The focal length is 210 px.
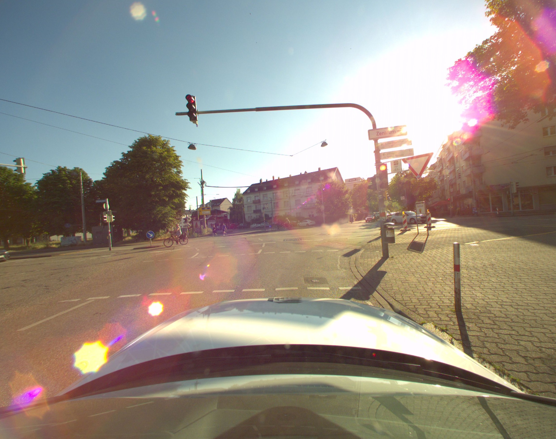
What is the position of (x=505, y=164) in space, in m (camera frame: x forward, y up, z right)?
(30.55, 7.84, 32.82)

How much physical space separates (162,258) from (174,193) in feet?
82.1

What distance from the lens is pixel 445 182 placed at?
55940 mm

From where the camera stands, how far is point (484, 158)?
3168 cm

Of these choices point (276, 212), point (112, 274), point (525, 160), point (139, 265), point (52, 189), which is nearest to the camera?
point (112, 274)

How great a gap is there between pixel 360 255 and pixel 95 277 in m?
9.33

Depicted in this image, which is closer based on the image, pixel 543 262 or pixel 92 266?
pixel 543 262

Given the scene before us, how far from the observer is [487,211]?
31.7 meters

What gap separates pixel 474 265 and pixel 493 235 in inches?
243

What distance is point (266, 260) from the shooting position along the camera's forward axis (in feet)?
24.9

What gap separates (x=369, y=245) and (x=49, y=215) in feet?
164

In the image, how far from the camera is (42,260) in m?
14.3

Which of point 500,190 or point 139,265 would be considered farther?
point 500,190

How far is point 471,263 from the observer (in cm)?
516

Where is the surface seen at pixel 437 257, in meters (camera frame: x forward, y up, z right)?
(6.11, -1.14, 4.58)

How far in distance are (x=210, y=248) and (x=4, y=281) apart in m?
7.76

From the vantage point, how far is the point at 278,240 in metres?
13.8

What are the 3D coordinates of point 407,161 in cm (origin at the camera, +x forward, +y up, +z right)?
(655, 176, 394)

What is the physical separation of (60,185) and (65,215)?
17.3 feet

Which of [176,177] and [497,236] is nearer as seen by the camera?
[497,236]

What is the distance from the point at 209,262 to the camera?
8155 mm

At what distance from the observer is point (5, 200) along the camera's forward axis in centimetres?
3332

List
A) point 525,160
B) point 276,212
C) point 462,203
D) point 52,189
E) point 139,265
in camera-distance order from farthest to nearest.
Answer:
point 276,212, point 462,203, point 52,189, point 525,160, point 139,265
